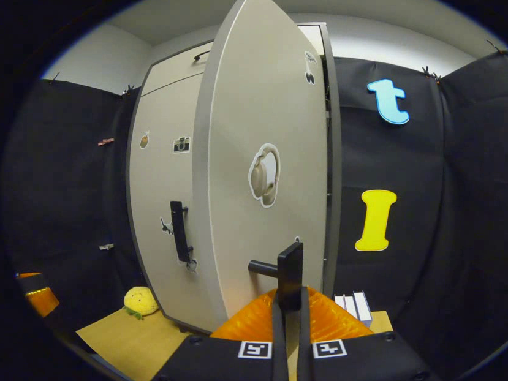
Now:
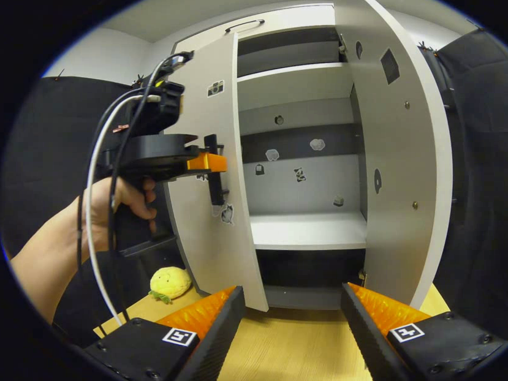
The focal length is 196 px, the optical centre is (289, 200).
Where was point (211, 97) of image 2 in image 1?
[176, 153]
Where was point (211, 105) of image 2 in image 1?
[177, 163]
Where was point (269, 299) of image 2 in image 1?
hidden
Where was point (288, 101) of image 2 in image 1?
hidden
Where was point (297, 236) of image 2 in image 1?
hidden
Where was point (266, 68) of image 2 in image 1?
hidden
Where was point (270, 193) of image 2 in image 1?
hidden
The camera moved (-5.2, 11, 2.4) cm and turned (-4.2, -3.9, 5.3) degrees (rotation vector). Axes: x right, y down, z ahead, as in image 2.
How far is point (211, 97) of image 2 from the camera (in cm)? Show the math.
Match in image 1: (176, 153)
Lens distortion: too large to triangulate
Depth by eye ≈ 27.9 cm
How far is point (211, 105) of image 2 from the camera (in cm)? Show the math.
Match in image 1: (177, 163)
Lens distortion: too large to triangulate
Depth by eye ≈ 28.2 cm
